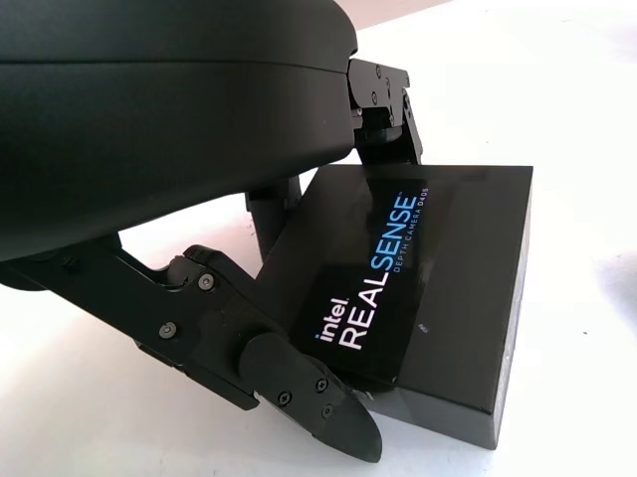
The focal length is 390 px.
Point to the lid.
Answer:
(437,288)

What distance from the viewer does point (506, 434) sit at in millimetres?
140
